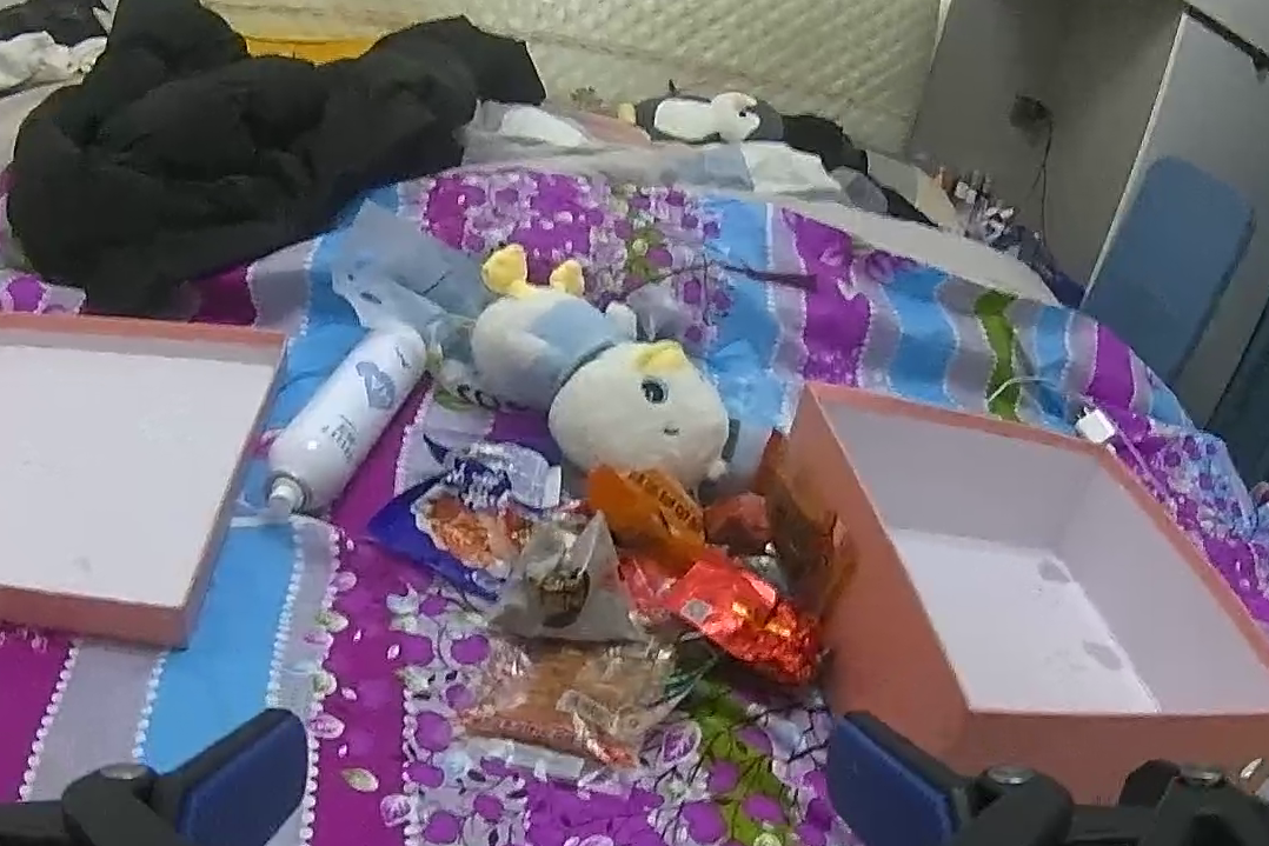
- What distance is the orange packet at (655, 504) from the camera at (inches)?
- Close to 22.1 inches.
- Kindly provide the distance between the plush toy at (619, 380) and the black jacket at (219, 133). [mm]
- They're about 554 millimetres apart.
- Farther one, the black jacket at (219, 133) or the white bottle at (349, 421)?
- the black jacket
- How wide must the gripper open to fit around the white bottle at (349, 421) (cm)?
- It measures about 5.8 centimetres.
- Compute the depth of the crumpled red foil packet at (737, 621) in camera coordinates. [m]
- 0.510 metres or so.
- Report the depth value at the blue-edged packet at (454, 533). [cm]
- Its depth is about 57.7 centimetres.
